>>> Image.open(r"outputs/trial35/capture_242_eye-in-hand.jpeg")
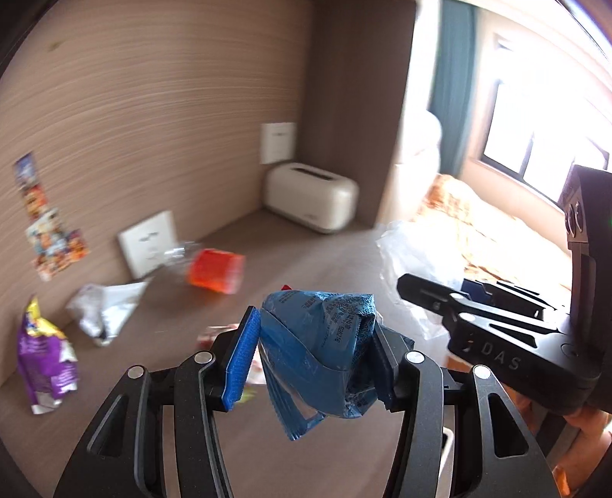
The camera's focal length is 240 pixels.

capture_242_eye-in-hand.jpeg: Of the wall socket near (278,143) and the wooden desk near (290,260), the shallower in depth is the wooden desk.
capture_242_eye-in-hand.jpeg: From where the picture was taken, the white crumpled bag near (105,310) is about 20.9 centimeters away.
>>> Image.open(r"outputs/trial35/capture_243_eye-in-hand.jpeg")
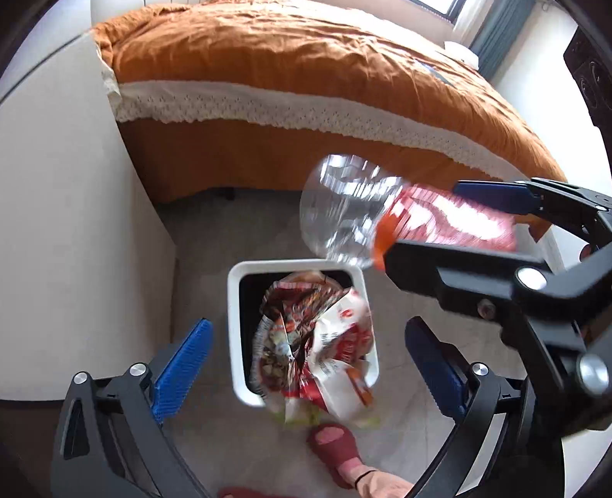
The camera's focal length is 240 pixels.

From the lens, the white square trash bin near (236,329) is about 29.6 centimeters away.
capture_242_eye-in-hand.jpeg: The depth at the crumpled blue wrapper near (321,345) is 9.2 centimeters.
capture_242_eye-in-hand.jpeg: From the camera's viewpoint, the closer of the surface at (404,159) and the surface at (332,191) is the surface at (332,191).
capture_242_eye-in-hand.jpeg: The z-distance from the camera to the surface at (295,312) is 10.6 centimeters.
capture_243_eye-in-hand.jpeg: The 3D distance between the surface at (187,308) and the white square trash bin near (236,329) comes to 34.0 centimeters.
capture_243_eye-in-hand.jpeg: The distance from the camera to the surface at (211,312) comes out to 56.4 centimeters.
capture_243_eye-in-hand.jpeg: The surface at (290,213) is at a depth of 74.0 centimeters.
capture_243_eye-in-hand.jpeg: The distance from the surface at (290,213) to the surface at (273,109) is 39.1 centimeters.
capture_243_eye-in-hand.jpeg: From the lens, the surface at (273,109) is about 37.4 centimeters away.
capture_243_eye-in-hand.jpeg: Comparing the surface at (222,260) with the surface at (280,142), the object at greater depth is the surface at (222,260).
